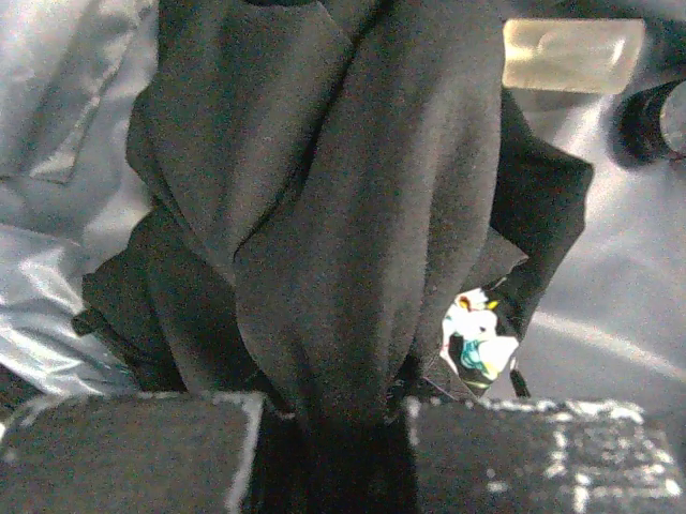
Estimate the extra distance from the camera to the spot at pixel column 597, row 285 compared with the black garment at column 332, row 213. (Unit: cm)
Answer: about 17.3 cm
